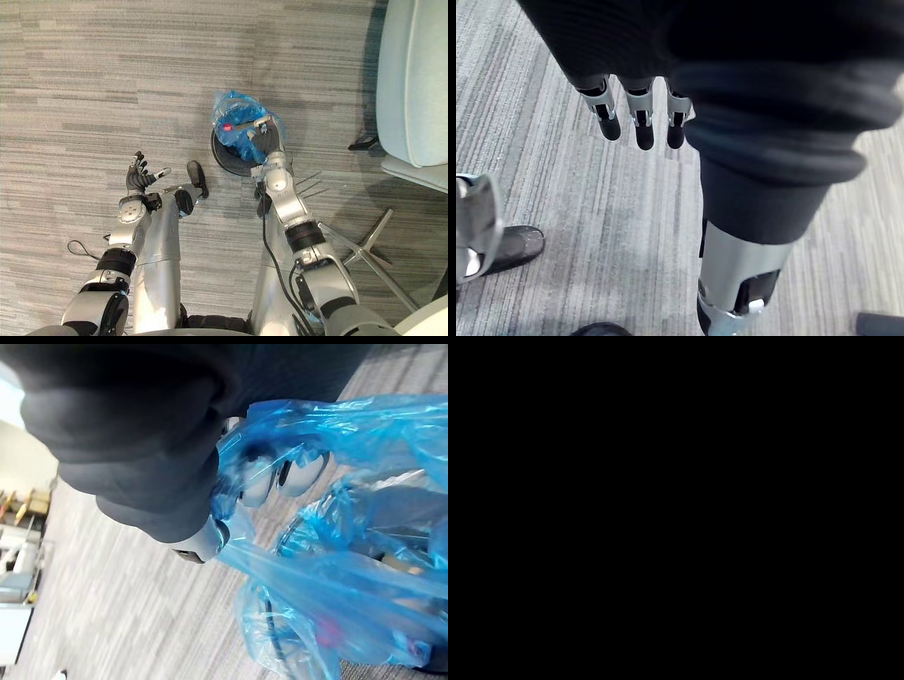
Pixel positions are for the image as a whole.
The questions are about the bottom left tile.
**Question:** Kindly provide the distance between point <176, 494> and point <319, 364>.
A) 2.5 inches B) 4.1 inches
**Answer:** A

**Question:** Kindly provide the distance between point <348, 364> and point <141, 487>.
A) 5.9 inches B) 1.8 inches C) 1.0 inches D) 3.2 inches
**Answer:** D

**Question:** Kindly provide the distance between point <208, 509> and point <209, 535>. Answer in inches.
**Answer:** 0.7 inches

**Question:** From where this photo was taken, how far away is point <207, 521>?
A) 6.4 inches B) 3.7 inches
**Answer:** B

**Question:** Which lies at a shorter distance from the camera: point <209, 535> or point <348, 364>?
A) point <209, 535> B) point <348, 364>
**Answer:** B

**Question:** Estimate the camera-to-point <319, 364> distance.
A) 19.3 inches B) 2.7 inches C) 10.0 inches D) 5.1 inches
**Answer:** B

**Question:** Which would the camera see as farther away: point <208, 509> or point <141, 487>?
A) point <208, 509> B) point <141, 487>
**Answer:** A

